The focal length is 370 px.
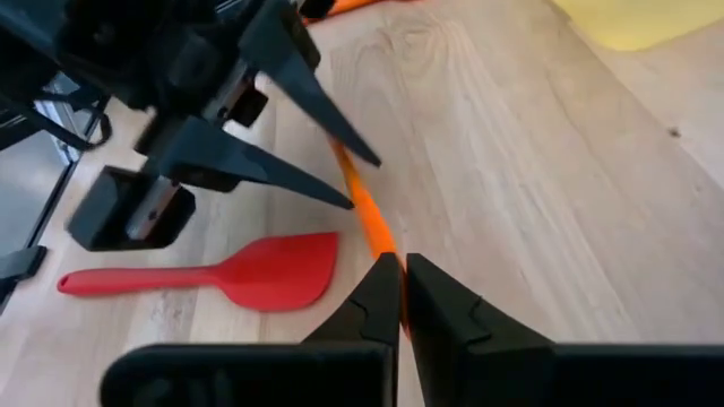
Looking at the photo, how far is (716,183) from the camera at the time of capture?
0.128 metres

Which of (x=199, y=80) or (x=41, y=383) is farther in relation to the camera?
(x=41, y=383)

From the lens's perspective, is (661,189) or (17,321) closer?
(661,189)

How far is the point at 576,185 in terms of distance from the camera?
0.148 m

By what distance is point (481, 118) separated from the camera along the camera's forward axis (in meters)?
0.186

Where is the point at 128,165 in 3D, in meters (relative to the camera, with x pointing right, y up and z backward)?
(-0.203, 0.034, -0.311)

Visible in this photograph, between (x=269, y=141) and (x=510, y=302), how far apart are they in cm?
18.2

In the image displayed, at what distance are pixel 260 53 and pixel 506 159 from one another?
0.388ft

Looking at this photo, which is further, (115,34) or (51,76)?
(51,76)

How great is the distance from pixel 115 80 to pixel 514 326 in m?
0.159

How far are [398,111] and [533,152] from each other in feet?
0.265

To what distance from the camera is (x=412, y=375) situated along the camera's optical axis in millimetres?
135

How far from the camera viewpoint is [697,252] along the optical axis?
119mm

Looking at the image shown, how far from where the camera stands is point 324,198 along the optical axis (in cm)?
17.2

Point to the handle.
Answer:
(361, 204)

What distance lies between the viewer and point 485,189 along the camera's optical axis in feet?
0.536

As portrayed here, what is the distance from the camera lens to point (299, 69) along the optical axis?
0.525 feet

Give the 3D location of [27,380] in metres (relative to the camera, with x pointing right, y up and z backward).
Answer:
(-0.202, -0.105, -0.217)
